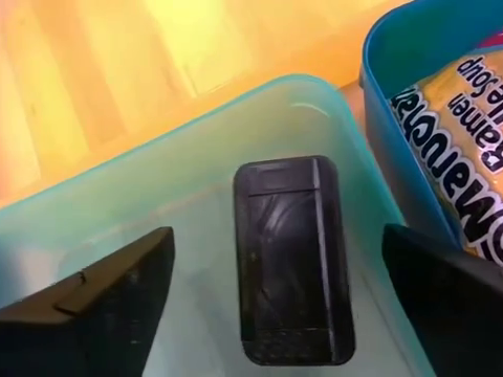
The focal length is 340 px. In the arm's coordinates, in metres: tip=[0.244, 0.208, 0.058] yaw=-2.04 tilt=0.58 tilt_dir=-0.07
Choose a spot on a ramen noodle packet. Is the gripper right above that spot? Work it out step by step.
Ramen noodle packet: pixel (495, 116)
Spot straight below the gripper: (288, 244)
Error right in the image ≈ 0.061 m
Error up in the image ≈ 0.037 m
Image right, in the arm's axes = (cos(yaw), sin(yaw)) = (cos(-2.04), sin(-2.04)) = (-0.452, -0.892)
Image up, in the arm's axes = (-sin(yaw), cos(yaw)) = (0.892, -0.452)
Move = error right · image right + error up · image up = 0.061 · (-0.452, -0.892) + 0.037 · (0.892, -0.452) = (0.005, -0.071) m
Target = tip + move = (0.244, 0.208) + (0.005, -0.071) = (0.249, 0.137) m
Length of the move = √(0.005² + (-0.071)²) = 0.071 m
Lined up (within 0.02 m)? 0.071 ≥ 0.02, so no
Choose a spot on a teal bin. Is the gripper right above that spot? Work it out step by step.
Teal bin: pixel (34, 261)
Spot straight below the gripper: (288, 244)
Error right in the image ≈ -0.163 m
Error up in the image ≈ -0.011 m
Image right, in the arm's axes = (cos(yaw), sin(yaw)) = (cos(-2.04), sin(-2.04)) = (-0.452, -0.892)
Image up, in the arm's axes = (-sin(yaw), cos(yaw)) = (0.892, -0.452)
Move = error right · image right + error up · image up = -0.163 · (-0.452, -0.892) + (-0.011) · (0.892, -0.452) = (0.064, 0.150) m
Target = tip + move = (0.244, 0.208) + (0.064, 0.150) = (0.308, 0.358) m
Length of the move = √(0.064² + 0.150²) = 0.163 m
Lined up (within 0.02 m)? 0.163 ≥ 0.02, so no
